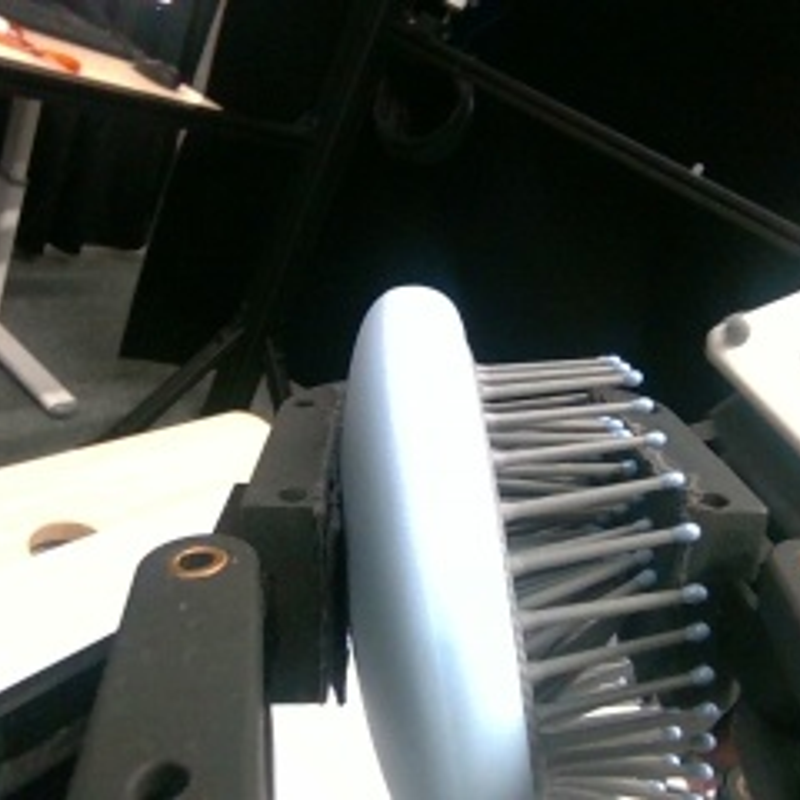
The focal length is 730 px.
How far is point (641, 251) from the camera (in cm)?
121.3
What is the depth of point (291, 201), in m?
1.461
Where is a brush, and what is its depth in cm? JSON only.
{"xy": [501, 698], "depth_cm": 6.5}
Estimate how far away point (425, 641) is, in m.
0.066
